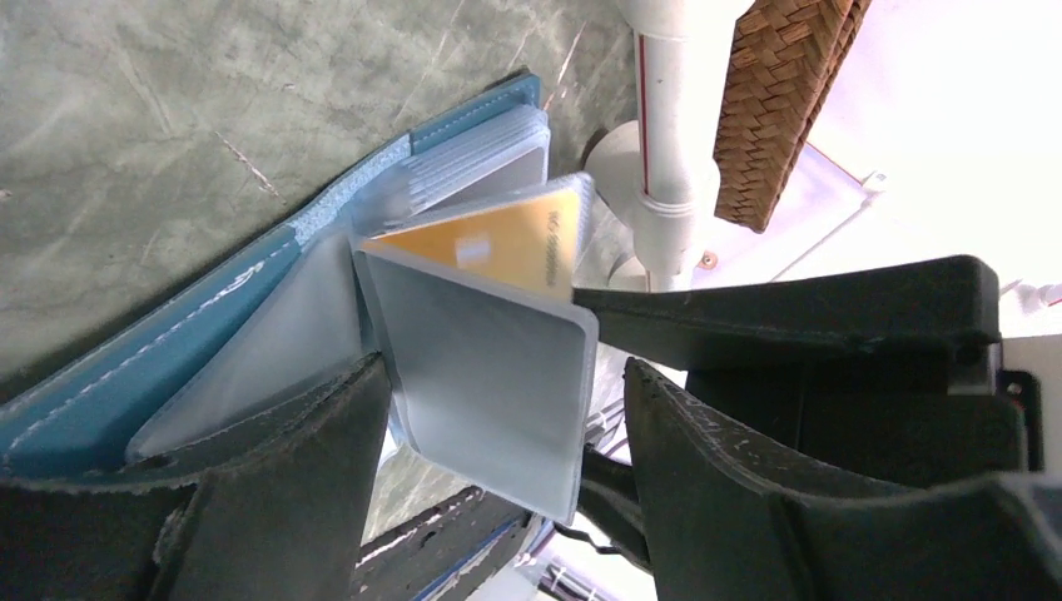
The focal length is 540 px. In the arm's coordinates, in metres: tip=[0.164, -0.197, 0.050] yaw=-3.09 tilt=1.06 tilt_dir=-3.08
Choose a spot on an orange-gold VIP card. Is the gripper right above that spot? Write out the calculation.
Orange-gold VIP card: at (510, 243)
Spot straight below the gripper: (390, 308)
Error right in the image ≈ 0.014 m
Error up in the image ≈ 0.033 m
Image right, in the arm's axes = (cos(yaw), sin(yaw)) = (cos(-3.09), sin(-3.09)) = (-0.999, -0.052)
Image up, in the arm's axes = (-sin(yaw), cos(yaw)) = (0.052, -0.999)
Move = error right · image right + error up · image up = 0.014 · (-0.999, -0.052) + 0.033 · (0.052, -0.999) = (-0.012, -0.034) m
Goal = tip + move = (0.164, -0.197) + (-0.012, -0.034) = (0.152, -0.231) m
Distance to move = √((-0.012)² + (-0.034)²) = 0.036 m
Lined up (within 0.02 m)? 0.036 ≥ 0.02, so no
